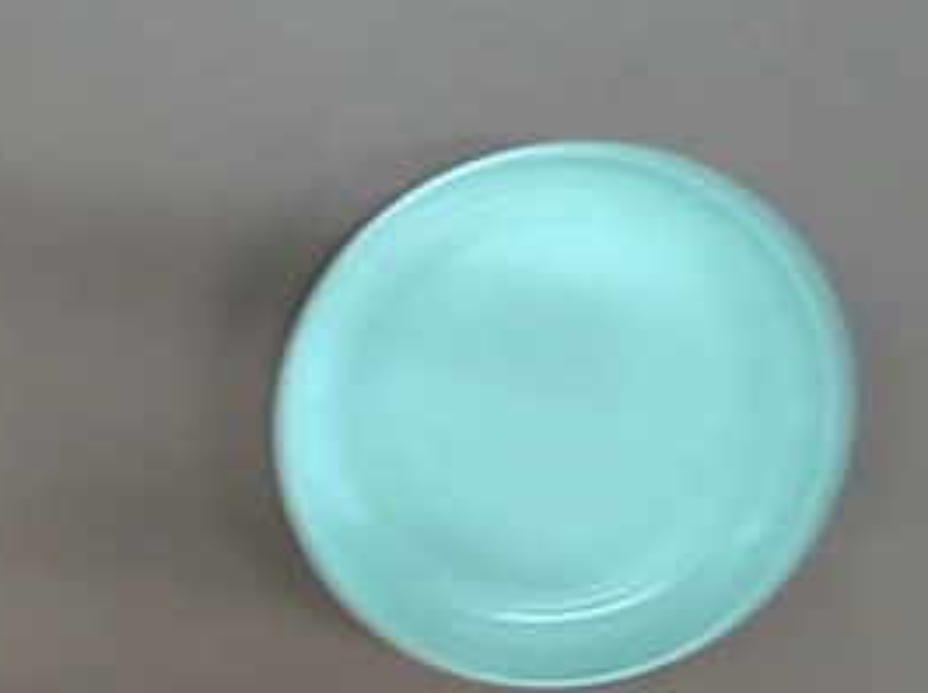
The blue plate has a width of 20.1 centimetres.
